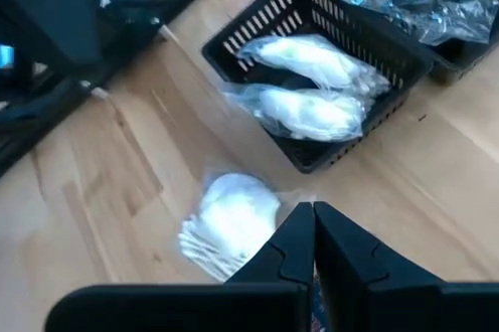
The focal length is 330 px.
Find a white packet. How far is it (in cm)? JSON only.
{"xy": [316, 115], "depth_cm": 21.7}
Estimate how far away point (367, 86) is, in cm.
23.5
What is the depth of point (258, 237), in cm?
25.0
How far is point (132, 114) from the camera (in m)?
0.36
